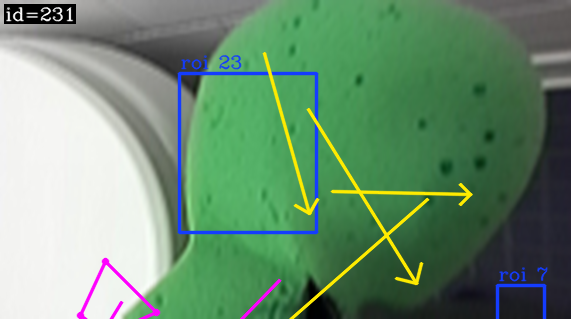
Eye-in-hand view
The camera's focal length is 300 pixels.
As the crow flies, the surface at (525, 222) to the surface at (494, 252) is 3in.
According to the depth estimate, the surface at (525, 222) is 19in from the camera.
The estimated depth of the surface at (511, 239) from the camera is 19in.
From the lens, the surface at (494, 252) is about 19in away.
